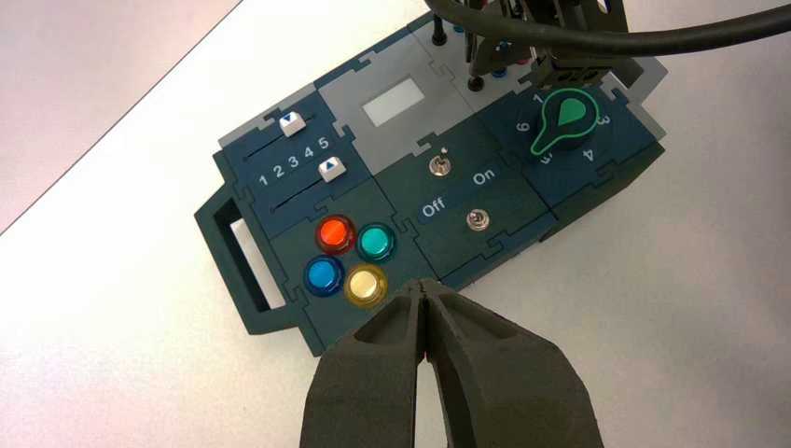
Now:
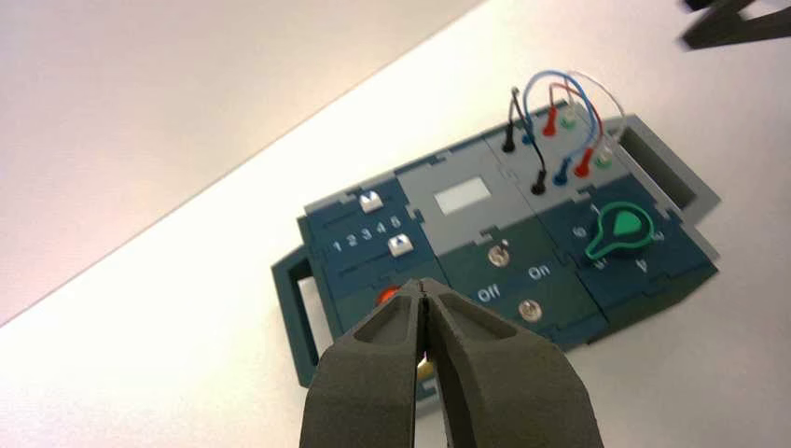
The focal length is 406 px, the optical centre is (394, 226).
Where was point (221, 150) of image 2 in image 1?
[111, 85]
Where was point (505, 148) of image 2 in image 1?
[435, 40]
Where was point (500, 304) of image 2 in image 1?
[445, 217]
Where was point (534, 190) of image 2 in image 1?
[472, 86]
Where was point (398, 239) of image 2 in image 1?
[328, 162]
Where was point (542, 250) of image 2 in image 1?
[485, 153]
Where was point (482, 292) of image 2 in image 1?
[427, 208]
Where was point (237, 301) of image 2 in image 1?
[171, 254]
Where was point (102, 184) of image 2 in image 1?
out of view
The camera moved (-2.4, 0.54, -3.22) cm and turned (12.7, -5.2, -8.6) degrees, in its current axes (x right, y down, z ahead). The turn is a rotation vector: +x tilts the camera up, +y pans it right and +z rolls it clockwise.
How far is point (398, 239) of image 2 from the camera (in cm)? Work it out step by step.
Match in image 1: (328, 162)
Lens distortion: small
Corrected for the turn = (328, 162) rotated by (-12.7, 5.2, 8.6) degrees = (369, 246)
Disparity in x = 369 - 398 = -29 px
Pixels from centre = 369 - 394 = -25 px
Depth = (focal length · move right - pixels from centre · move ahead) / disparity = (406 · (-2.4) - (-25) · (-3.22)) / (-29) = (-974.4 - 80.5) / (-29) = -1054.9 / (-29) = 36.4 cm
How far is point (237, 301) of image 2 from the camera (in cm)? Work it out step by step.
Match in image 1: (171, 254)
Lens distortion: small
Corrected for the turn = (171, 254) rotated by (-12.7, 5.2, 8.6) degrees = (203, 312)
Disparity in x = 203 - 237 = -34 px
Pixels from centre = 203 - 394 = -191 px
Depth = (focal length · move right - pixels from centre · move ahead) / disparity = (406 · (-2.4) - (-191) · (-3.22)) / (-34) = (-974.4 - 615.02) / (-34) = -1589.42 / (-34) = 46.7 cm
